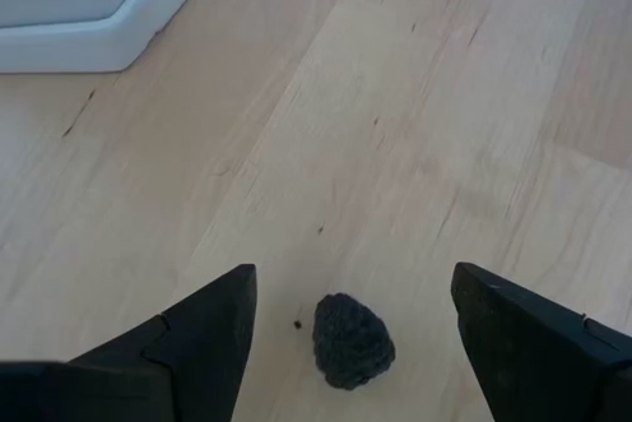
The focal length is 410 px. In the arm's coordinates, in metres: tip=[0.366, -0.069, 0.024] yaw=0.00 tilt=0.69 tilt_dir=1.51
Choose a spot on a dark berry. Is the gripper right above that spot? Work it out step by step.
Dark berry: at (353, 342)
Spot straight below the gripper: (335, 296)
Gap right in the picture ≈ 0.004 m
Gap up in the picture ≈ -0.014 m
Picture right, in the arm's axes = (cos(yaw), sin(yaw)) = (cos(0.00), sin(0.00)) = (1.000, 0.000)
Picture up, in the arm's axes = (-sin(yaw), cos(yaw)) = (0.000, 1.000)
Move = gap right · picture right + gap up · picture up = 0.004 · (1.000, 0.000) + (-0.014) · (0.000, 1.000) = (0.004, -0.014) m
New position = tip + move = (0.366, -0.069) + (0.004, -0.014) = (0.370, -0.083) m
Length of the move = √(0.004² + (-0.014)²) = 0.015 m
Lined up (within 0.02 m)? 0.015 < 0.02, so yes
